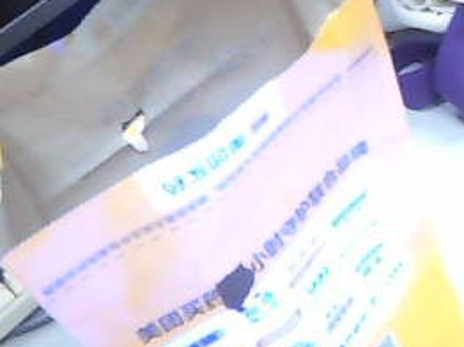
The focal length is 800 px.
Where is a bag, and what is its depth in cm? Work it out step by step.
Position in the image: (209, 216)
Endpoints: (69, 330), (401, 107)
Size in the image = √((401 - 69)² + (330 - 107)²) = 400 px
True size ≈ 14.7 cm
Depth = focal length × true size / size in the image = 800 × 14.7 / 400 = 29.4 cm
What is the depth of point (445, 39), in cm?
58.8
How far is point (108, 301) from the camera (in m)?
0.270
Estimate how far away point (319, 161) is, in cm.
29.8
